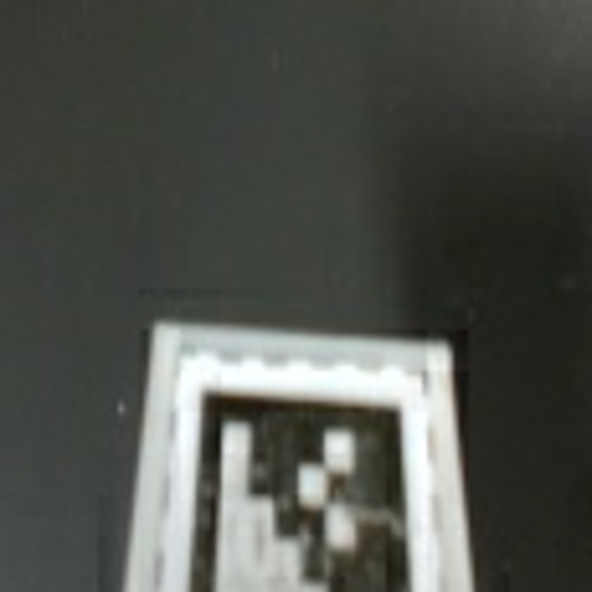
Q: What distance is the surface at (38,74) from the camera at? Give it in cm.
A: 21.0 cm
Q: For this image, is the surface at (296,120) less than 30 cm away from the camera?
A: yes
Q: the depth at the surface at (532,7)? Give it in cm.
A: 22.2 cm
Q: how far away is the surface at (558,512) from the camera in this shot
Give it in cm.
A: 21.0 cm
